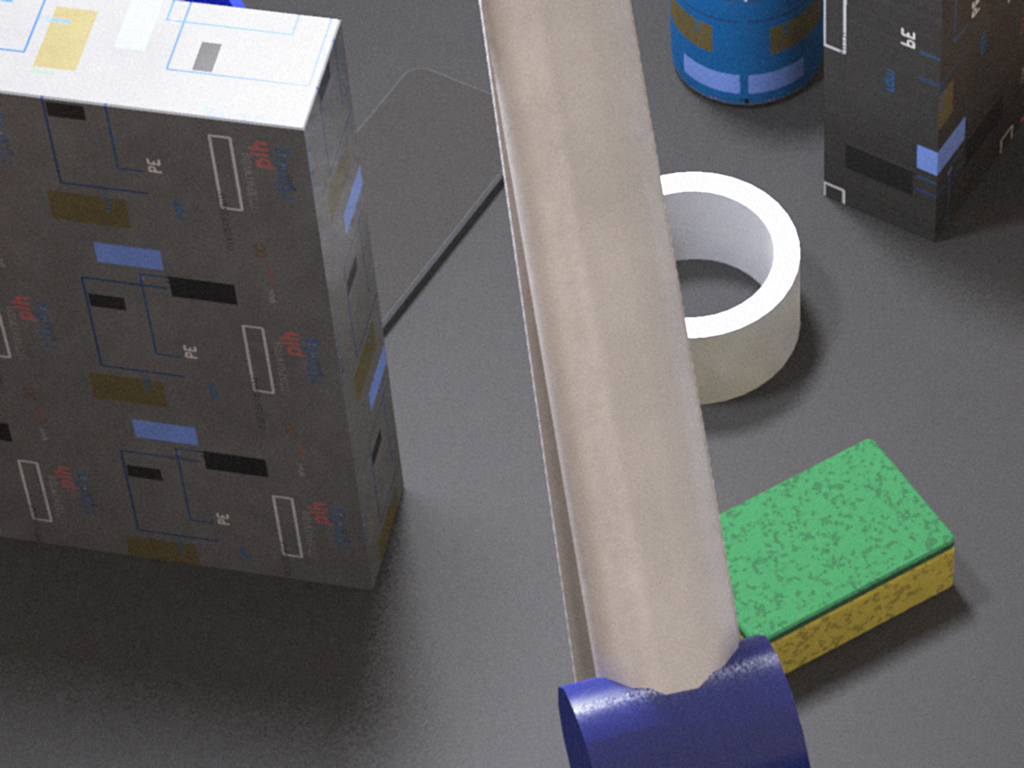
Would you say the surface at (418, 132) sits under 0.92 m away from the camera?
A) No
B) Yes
A
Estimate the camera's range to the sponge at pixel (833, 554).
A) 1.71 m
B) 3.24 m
A
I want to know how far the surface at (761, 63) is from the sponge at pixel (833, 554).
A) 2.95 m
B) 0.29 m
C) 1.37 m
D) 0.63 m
B
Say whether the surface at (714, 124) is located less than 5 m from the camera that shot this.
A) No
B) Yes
B
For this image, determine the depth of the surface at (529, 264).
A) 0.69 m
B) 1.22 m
B
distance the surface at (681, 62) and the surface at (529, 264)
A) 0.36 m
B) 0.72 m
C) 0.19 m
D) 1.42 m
B
